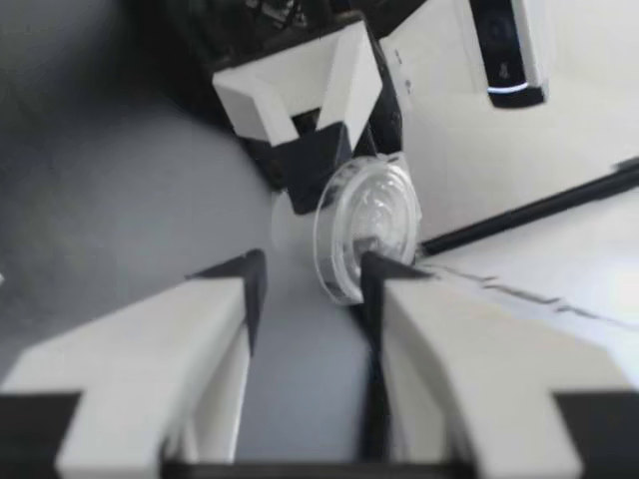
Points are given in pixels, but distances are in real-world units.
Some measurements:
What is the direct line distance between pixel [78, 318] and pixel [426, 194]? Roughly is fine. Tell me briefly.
Between pixel [78, 318] and pixel [426, 194], the distance is 559 millimeters.

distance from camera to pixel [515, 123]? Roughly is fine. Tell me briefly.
The camera is separated from pixel [515, 123] by 764 millimeters.

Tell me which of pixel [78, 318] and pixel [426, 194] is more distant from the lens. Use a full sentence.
Of pixel [78, 318] and pixel [426, 194], the camera is farther from pixel [426, 194].

